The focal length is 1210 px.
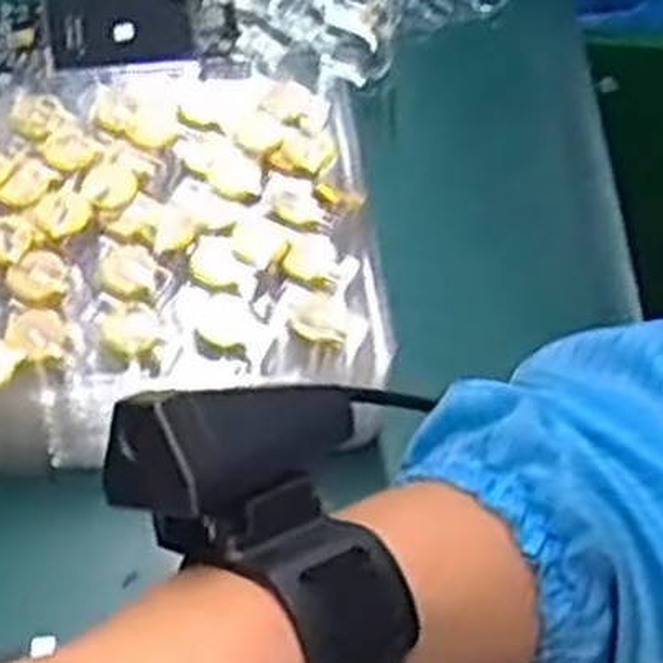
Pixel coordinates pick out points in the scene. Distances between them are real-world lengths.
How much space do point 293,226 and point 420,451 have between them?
0.099m

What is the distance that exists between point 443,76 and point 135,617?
1.135 feet

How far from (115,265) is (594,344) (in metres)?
0.161

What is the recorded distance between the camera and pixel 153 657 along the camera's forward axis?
0.911 feet

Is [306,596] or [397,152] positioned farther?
[397,152]

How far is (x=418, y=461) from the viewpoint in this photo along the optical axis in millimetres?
379

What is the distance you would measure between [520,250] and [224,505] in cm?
26.6

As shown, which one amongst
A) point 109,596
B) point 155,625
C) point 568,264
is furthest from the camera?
point 568,264

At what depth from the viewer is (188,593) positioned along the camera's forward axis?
0.298 meters

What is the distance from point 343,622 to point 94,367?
0.468ft

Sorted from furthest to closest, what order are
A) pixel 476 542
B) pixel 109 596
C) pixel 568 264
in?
pixel 568 264
pixel 109 596
pixel 476 542

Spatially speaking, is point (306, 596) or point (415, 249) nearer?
point (306, 596)

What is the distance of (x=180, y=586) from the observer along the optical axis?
0.305 metres

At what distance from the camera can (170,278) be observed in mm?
413

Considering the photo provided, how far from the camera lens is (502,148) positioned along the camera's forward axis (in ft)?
1.817

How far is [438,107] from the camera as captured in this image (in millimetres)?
559

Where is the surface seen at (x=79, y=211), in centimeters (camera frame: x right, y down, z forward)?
(-8.9, -4.3, 42.4)

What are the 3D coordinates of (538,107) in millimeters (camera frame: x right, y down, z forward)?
(92, -100, 557)

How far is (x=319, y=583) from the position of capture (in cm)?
29.5

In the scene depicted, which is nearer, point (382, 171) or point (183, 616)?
point (183, 616)

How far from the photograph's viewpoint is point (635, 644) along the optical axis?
0.348 meters

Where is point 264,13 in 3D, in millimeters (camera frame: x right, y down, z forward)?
(-32, -148, 566)

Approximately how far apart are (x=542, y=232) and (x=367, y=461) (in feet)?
0.478
